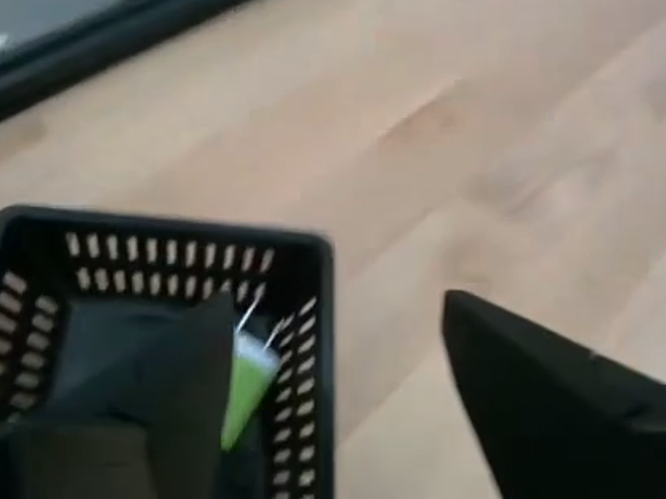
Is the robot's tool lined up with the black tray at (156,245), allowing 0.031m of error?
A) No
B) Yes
A)
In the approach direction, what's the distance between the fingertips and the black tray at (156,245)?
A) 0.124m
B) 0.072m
B)
